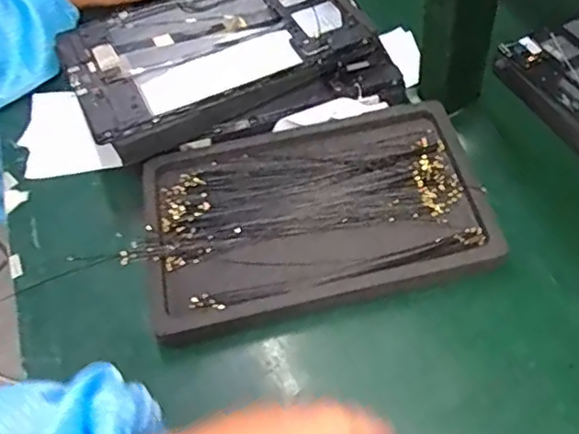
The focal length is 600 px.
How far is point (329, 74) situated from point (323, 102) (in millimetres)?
33

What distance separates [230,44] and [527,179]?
27.7 centimetres

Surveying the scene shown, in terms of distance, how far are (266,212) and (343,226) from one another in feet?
0.195

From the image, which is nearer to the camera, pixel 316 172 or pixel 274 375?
pixel 274 375

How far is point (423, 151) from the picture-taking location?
47.9 cm

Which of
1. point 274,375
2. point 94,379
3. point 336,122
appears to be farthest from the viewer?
point 336,122

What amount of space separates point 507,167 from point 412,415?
0.208 m

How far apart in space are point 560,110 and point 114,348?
39.2 centimetres

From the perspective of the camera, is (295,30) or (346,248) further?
(295,30)

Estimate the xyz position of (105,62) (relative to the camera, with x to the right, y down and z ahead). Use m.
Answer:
(-0.152, -0.130, 0.520)

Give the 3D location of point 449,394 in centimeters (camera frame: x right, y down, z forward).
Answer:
(10.3, 11.2, 38.0)

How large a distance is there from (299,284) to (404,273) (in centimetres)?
7.4

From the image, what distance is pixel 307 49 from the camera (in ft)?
1.677

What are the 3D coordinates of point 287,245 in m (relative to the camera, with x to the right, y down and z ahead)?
(0.000, 0.020, 0.445)

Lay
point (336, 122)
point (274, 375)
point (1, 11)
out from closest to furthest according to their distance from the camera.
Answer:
point (274, 375) < point (336, 122) < point (1, 11)

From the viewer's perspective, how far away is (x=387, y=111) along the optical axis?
50.3cm

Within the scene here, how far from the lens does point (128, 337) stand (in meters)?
0.409

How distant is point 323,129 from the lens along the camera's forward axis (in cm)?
49.9

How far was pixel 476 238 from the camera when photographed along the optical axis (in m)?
0.431

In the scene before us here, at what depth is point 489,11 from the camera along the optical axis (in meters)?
0.426

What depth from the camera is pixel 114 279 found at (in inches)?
17.01

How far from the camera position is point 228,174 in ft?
1.617

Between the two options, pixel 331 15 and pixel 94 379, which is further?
pixel 331 15
